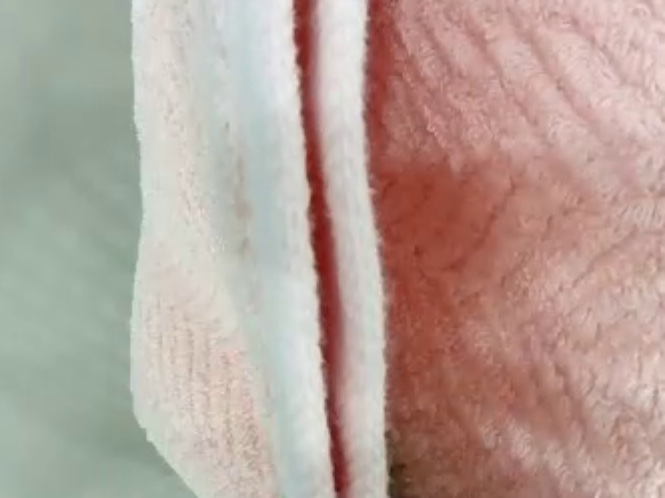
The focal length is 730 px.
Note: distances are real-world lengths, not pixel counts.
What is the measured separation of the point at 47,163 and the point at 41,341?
0.425ft

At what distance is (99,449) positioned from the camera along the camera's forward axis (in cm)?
53.1

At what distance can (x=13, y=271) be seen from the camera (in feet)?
1.56

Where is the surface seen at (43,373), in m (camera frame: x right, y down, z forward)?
(-0.212, 0.090, 0.499)

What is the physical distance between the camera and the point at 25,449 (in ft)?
1.66

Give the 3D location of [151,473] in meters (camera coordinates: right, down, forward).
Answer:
(-0.145, 0.179, 0.551)

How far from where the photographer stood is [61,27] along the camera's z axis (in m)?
0.45

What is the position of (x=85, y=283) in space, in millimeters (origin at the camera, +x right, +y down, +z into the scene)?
(-176, 23, 496)

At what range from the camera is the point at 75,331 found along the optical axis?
50.1 centimetres

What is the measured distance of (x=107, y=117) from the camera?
47.5 centimetres

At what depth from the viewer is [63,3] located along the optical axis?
445 millimetres

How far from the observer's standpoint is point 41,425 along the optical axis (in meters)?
0.51

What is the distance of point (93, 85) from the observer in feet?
1.53

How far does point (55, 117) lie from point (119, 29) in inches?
2.90
